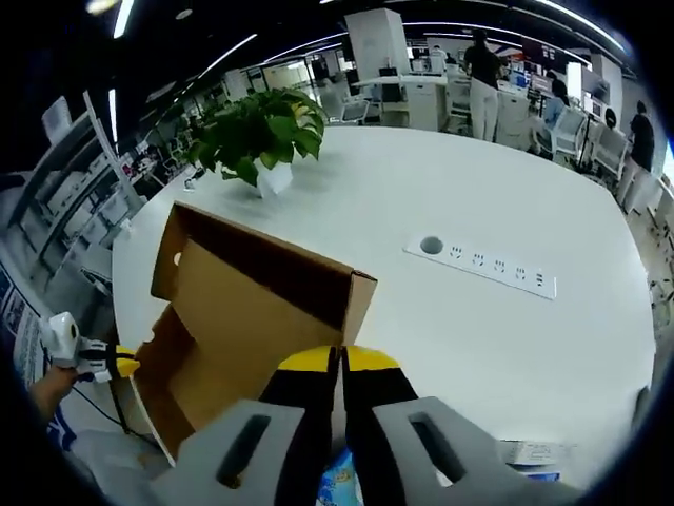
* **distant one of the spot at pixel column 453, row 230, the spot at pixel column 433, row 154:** the spot at pixel column 433, row 154
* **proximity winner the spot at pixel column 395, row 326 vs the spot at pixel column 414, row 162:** the spot at pixel column 395, row 326
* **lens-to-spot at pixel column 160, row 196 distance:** 1044 mm
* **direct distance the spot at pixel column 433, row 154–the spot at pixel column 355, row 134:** 363 mm
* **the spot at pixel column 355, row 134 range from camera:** 812 mm
